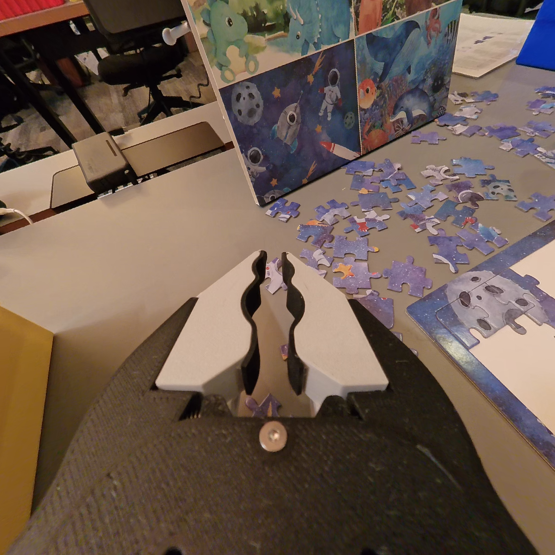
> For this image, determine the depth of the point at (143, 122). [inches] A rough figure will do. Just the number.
69
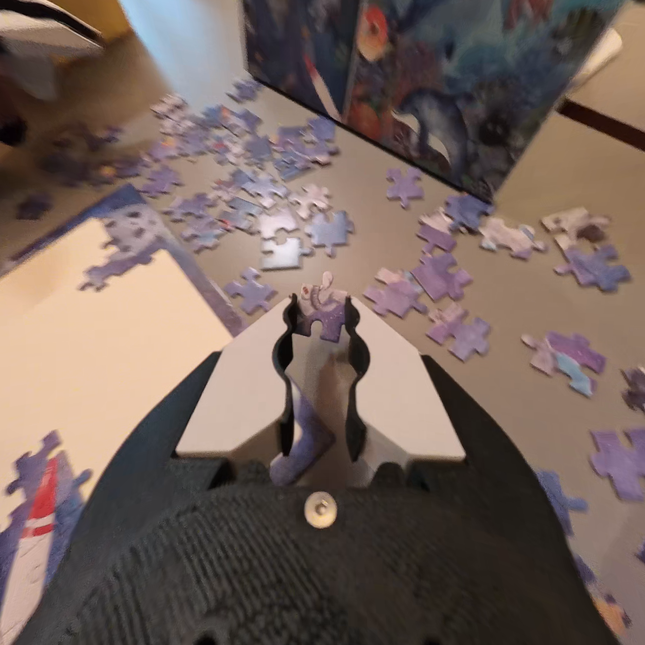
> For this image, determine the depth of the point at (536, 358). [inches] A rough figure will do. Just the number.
6
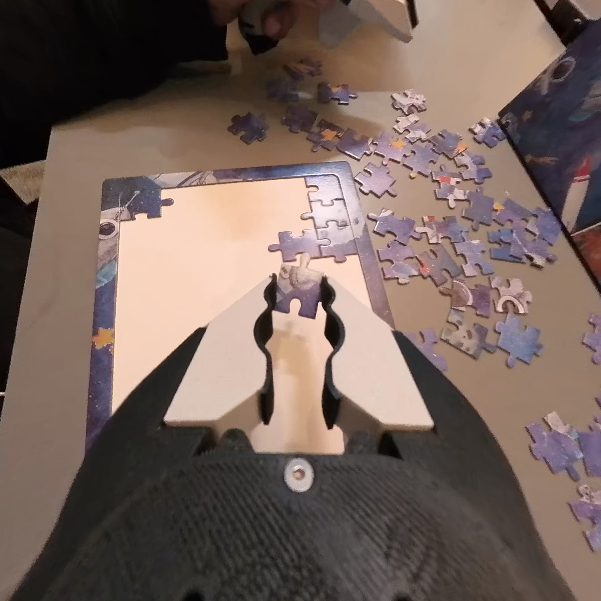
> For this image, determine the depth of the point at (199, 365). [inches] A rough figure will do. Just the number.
3
